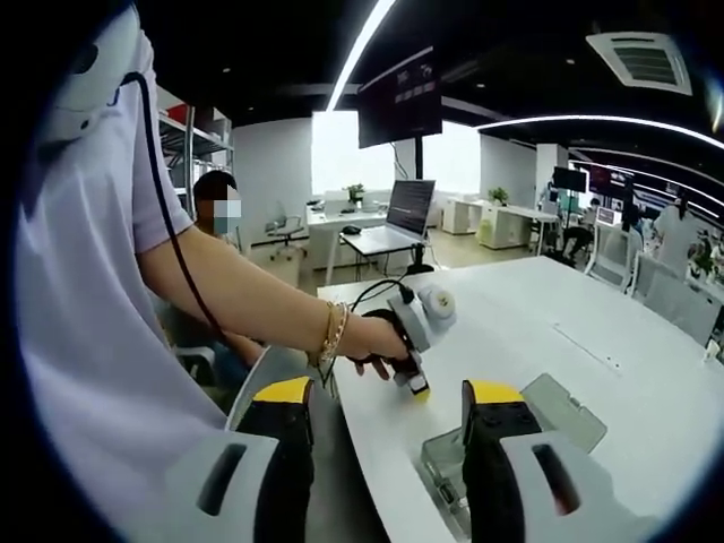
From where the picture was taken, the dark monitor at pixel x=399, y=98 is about 2.5 ft away.
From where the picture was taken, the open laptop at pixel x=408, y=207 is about 3.3 ft away.
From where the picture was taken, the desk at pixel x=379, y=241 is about 3.1 ft away.
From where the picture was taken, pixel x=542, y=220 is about 10.4 ft away.
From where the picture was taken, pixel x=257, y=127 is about 12.1 ft away.
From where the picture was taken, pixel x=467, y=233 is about 16.0 ft away.
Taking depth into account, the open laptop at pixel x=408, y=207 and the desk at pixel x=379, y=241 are 0.7 ft apart.
